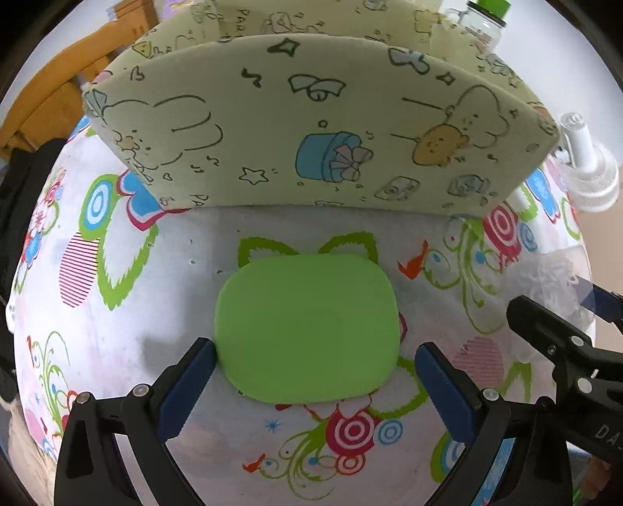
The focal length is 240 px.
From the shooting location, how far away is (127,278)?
11.7cm

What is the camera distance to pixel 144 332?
0.364 feet

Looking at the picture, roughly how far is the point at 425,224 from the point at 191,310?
0.490ft

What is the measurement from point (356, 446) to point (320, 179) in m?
0.140

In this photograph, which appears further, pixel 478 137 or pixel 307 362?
pixel 307 362

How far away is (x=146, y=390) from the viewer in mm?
62

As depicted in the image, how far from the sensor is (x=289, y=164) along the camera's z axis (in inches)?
3.59

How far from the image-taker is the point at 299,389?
106mm

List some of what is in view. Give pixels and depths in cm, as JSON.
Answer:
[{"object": "green case", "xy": [308, 331], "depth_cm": 11.3}]

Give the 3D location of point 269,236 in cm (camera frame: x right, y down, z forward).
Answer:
(-2.5, -1.9, 12.9)

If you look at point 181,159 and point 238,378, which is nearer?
point 181,159

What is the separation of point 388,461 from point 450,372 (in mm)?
76

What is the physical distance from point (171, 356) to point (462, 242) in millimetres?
196

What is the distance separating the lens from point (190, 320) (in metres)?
0.115

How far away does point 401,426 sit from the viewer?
0.361 ft

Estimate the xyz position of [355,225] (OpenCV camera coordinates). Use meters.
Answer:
(0.024, -0.027, 0.135)

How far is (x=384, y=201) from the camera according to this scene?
12.0 centimetres

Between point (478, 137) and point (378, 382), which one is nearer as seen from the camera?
point (478, 137)
